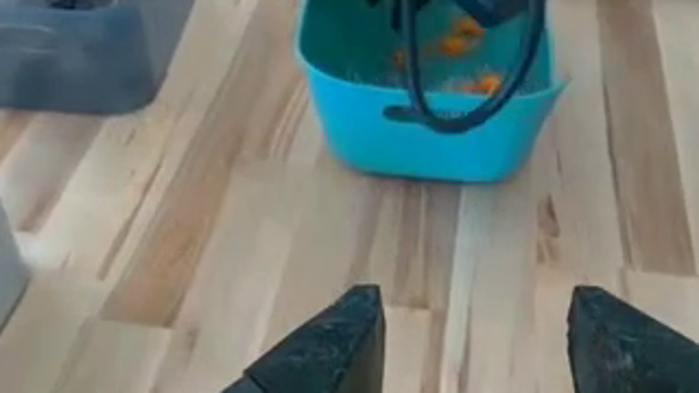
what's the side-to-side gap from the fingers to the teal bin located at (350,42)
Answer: Approximately 5.8 centimeters left.
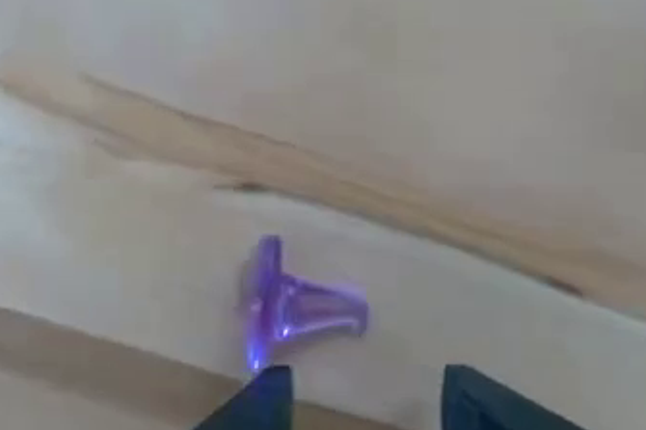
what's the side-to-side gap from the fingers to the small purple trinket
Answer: Approximately 1.4 centimeters left.
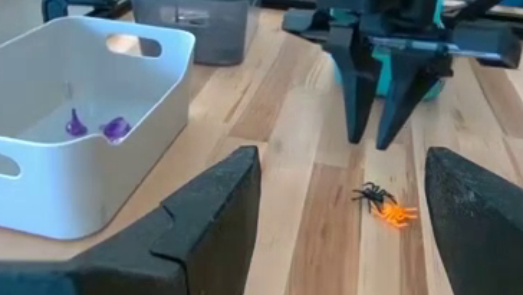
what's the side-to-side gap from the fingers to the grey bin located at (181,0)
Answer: Approximately 14.8 centimeters left.
